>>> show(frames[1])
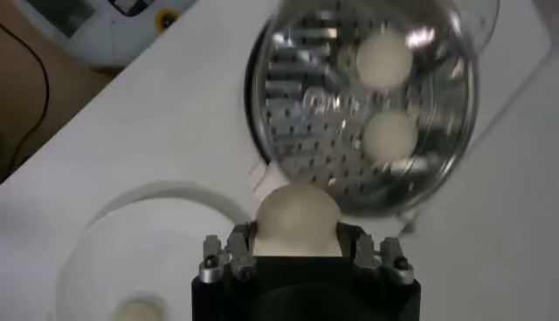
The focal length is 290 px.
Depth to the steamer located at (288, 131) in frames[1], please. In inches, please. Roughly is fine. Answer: 15
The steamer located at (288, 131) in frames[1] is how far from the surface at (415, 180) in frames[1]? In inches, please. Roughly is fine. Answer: 7
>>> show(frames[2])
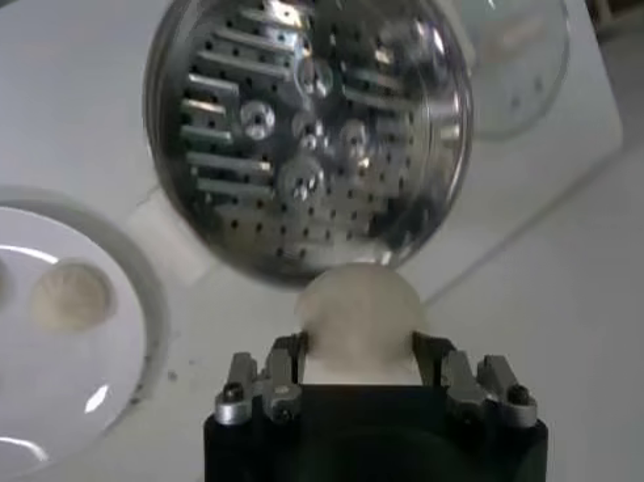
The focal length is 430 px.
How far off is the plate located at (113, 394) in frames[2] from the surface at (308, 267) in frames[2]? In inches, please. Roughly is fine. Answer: 13
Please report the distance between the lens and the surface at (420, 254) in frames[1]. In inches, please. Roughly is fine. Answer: 25
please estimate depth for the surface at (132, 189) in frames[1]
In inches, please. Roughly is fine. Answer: 18
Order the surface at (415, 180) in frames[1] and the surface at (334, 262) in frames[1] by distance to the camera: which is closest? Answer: surface at (334, 262) in frames[1]
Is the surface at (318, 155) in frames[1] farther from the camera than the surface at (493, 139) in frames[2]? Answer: Nope.
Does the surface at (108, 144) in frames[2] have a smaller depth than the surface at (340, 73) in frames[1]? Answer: Nope.
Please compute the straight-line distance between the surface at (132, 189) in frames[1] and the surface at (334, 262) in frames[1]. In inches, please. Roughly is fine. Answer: 16
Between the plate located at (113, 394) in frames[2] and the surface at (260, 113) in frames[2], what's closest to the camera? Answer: surface at (260, 113) in frames[2]
